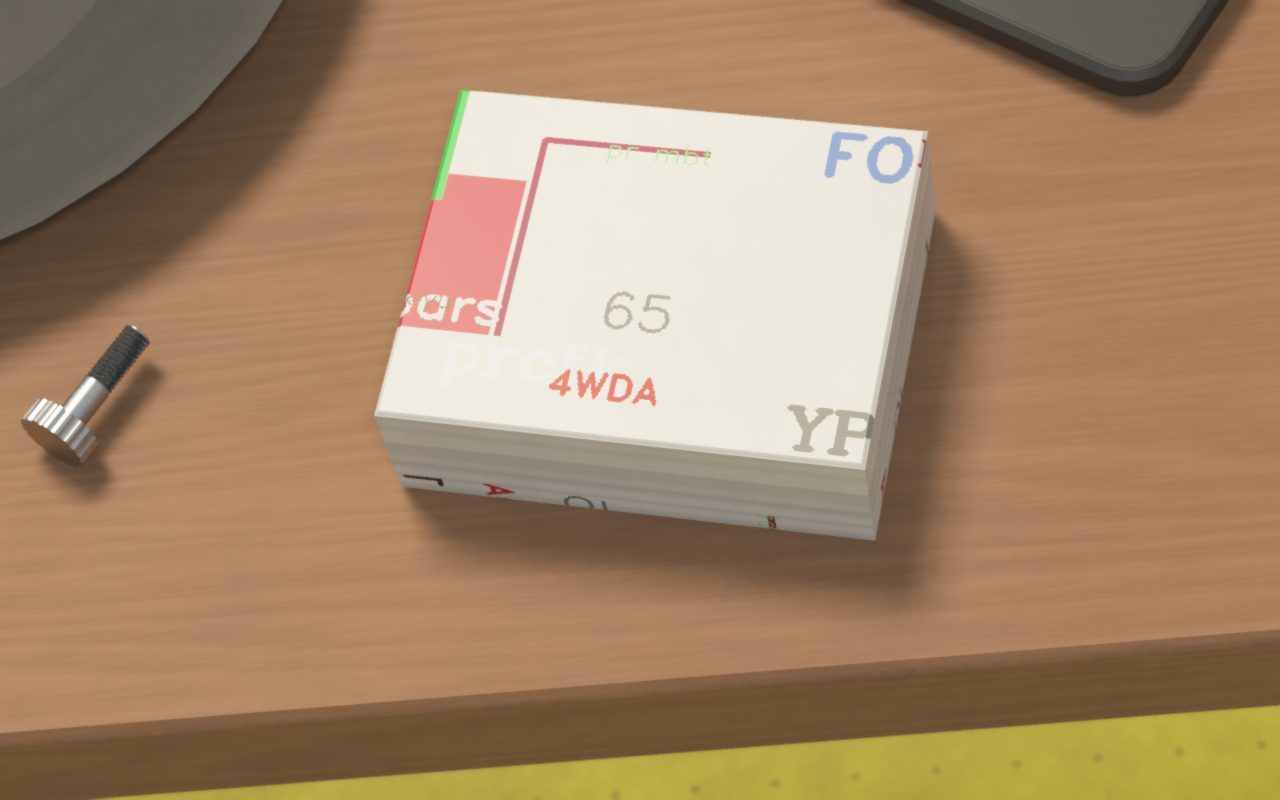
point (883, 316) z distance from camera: 63 centimetres
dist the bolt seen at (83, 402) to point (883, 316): 15 centimetres
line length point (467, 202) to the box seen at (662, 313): 5 centimetres
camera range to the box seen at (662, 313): 64 centimetres
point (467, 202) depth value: 65 centimetres
